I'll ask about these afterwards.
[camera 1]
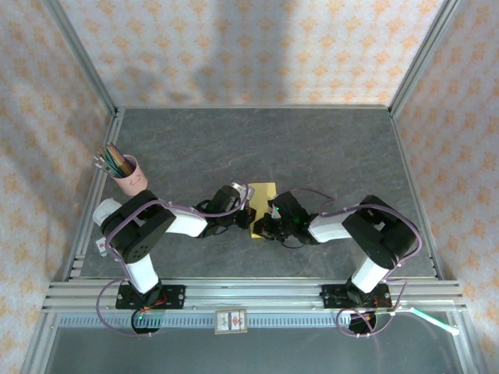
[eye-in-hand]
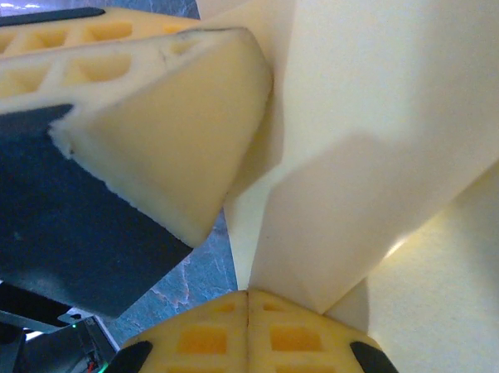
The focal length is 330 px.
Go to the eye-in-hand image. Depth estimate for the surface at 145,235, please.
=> 0.060 meters.
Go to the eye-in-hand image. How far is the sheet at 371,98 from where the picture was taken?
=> 0.053 meters.
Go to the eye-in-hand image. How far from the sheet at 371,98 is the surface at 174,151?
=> 0.034 meters.
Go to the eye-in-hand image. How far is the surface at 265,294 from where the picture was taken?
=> 0.085 meters.
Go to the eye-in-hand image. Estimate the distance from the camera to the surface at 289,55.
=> 0.062 meters.
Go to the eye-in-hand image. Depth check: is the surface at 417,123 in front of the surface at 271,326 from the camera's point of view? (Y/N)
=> Y.
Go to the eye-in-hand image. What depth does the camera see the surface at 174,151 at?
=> 0.053 meters.
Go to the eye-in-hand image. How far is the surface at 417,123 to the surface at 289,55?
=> 0.027 meters.
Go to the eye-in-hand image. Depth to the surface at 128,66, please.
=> 0.055 meters.
